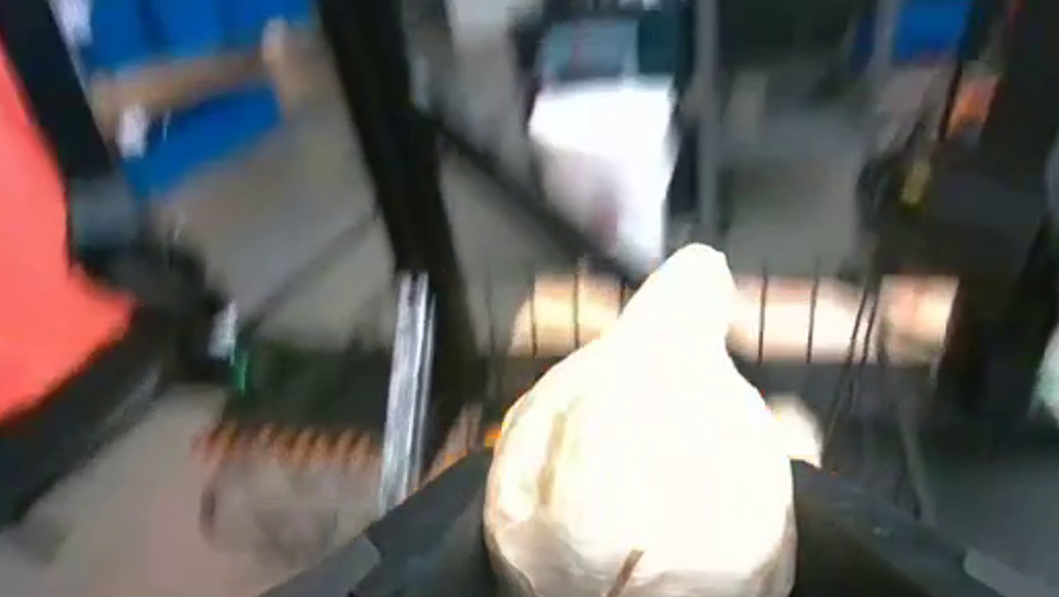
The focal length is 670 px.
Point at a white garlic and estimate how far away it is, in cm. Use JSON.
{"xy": [642, 455], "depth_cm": 8.8}
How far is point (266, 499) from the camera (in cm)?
43.6
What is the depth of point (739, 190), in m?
2.292
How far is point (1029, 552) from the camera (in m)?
0.333
